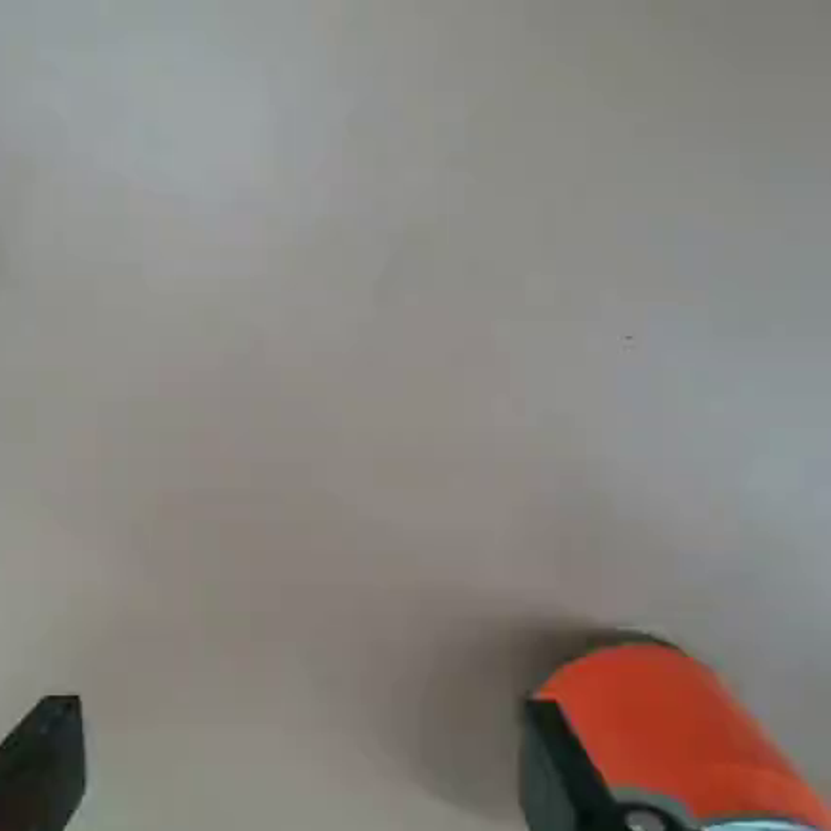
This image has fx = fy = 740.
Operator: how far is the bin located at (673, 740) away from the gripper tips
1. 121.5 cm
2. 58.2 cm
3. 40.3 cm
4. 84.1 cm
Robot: 3
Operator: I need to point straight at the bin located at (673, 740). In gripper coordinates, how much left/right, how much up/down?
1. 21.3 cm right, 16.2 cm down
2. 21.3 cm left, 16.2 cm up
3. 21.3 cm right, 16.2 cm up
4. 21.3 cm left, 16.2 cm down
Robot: 1
